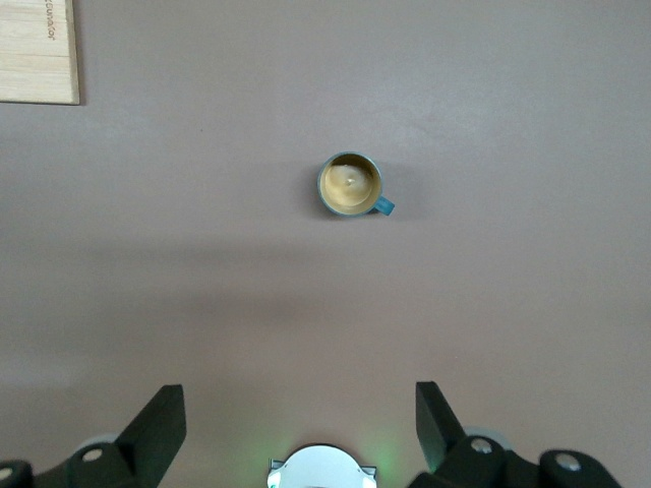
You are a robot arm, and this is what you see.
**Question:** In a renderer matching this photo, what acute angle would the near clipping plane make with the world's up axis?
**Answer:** 79°

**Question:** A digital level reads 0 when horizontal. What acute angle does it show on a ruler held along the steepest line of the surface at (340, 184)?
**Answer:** 6°

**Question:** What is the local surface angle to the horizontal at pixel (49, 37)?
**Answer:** 1°

